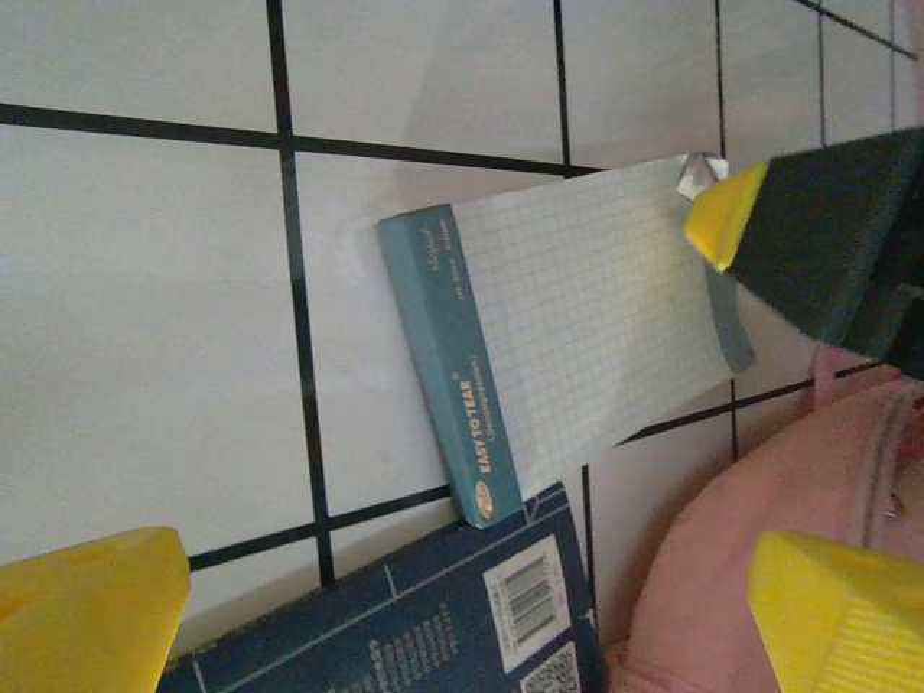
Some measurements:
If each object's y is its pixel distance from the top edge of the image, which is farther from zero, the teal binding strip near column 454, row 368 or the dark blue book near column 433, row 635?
The dark blue book.
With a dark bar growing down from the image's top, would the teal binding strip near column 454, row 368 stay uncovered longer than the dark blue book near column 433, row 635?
No.
